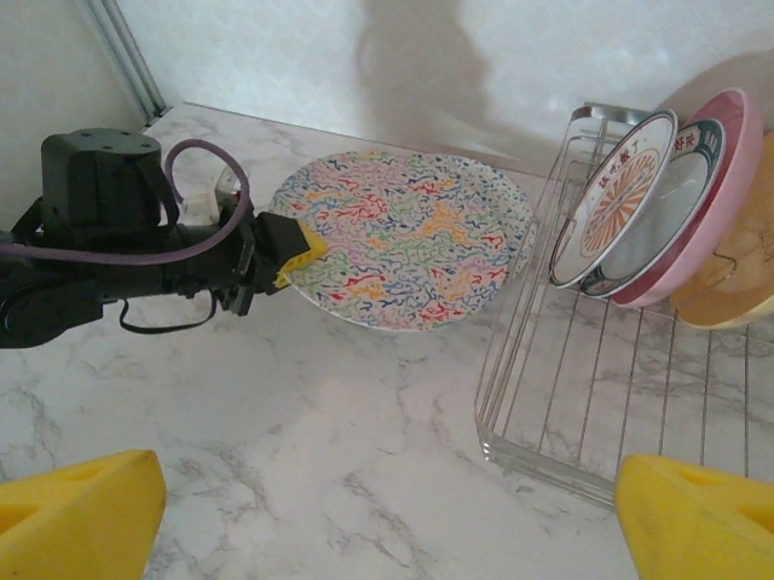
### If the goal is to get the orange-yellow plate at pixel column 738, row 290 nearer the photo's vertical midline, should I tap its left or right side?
right

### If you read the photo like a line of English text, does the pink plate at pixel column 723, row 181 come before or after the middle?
after

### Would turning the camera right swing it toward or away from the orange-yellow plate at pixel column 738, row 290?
toward

